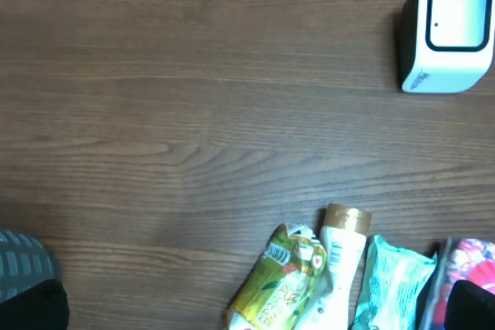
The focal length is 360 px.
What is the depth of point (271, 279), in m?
0.371
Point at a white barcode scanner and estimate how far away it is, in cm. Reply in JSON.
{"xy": [447, 20], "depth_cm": 40.2}
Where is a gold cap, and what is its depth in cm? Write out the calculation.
Pixel: (349, 218)
Opposite edges: (326, 213), (370, 224)
Size in pixels = sqrt((370 - 326)^2 + (224 - 213)^2) = 45 px
Real size ≈ 4.7 cm
Depth = focal length * real size / size in pixels = 360 * 4.7 / 45 = 37.6 cm
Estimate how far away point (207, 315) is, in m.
0.399
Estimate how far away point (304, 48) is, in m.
0.473
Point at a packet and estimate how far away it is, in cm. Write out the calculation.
Pixel: (267, 306)
Opposite edges: (250, 273), (305, 307)
Size in pixels = sqrt((305 - 250)^2 + (307 - 273)^2) = 65 px
Real size ≈ 6.6 cm
Depth = focal length * real size / size in pixels = 360 * 6.6 / 65 = 36.6 cm
